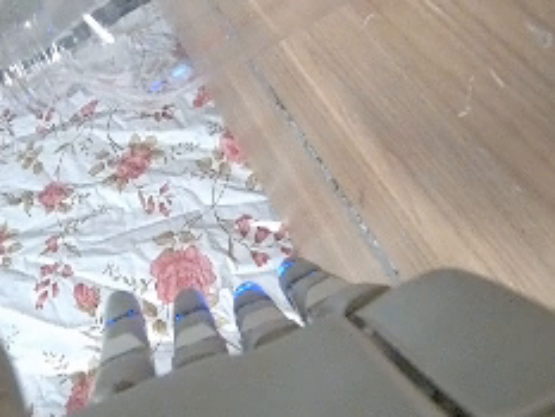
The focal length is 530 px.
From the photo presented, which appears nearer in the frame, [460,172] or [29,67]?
[29,67]

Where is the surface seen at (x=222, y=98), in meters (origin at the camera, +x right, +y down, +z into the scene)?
(-0.074, -0.126, 0.674)

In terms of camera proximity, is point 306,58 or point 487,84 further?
point 306,58

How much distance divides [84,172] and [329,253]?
1.406 ft

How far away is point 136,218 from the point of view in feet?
2.30

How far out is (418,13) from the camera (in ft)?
0.65

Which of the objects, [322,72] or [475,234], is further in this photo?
[322,72]

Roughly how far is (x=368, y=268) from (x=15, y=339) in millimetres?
478

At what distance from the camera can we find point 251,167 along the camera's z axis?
713 millimetres

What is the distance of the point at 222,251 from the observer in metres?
0.66

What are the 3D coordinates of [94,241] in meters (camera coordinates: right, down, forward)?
(-0.251, 0.041, 0.689)

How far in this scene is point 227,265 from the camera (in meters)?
0.65

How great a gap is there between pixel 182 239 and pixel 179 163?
112mm

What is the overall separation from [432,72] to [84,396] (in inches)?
21.62

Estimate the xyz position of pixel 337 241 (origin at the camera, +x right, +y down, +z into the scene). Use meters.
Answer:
(0.044, 0.026, 0.451)

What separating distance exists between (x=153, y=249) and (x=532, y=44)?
0.57 meters

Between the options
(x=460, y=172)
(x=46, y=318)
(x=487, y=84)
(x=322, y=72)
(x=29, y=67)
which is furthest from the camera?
(x=46, y=318)

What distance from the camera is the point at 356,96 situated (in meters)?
0.28

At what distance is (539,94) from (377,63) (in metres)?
0.09

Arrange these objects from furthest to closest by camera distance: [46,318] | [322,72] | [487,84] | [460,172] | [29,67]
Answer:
1. [46,318]
2. [322,72]
3. [460,172]
4. [487,84]
5. [29,67]

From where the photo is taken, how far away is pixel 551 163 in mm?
171

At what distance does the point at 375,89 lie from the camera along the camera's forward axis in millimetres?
257

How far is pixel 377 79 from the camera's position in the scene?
9.85 inches
